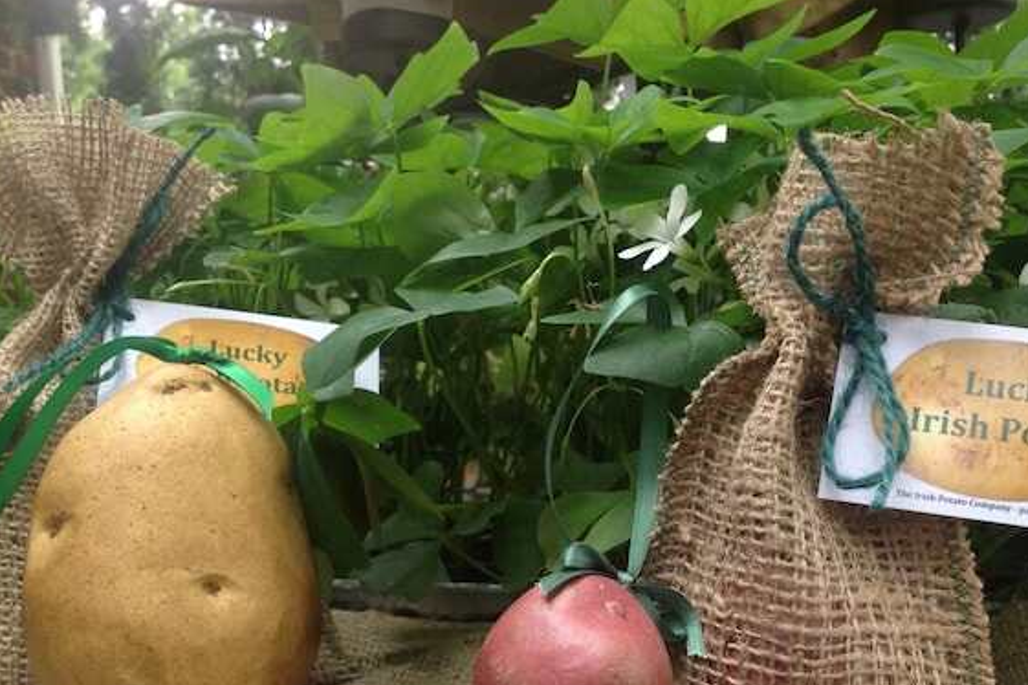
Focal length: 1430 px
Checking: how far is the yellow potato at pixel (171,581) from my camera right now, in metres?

Its depth is about 0.354m.

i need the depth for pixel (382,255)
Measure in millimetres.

436mm.

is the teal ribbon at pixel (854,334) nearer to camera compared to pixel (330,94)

yes

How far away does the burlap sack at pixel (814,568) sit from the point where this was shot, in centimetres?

It's roughly 34.4cm from the lens.

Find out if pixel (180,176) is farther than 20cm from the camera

yes

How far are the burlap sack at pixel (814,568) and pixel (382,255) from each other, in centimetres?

Somewhere around 17.3cm.

